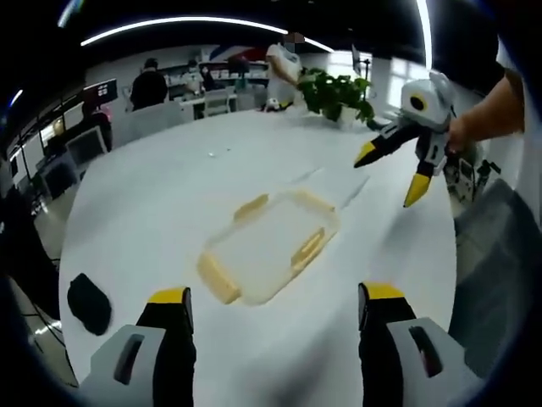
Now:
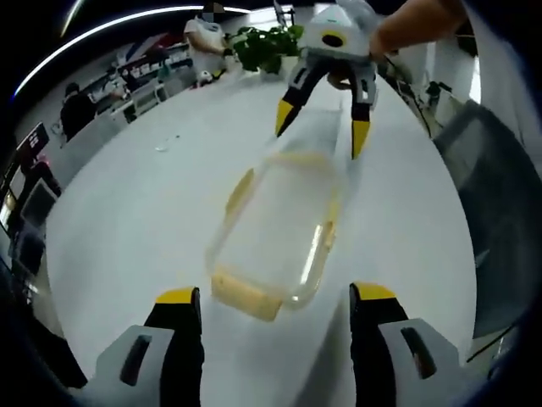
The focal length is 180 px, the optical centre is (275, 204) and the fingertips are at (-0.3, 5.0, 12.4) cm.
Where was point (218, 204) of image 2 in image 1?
[229, 210]
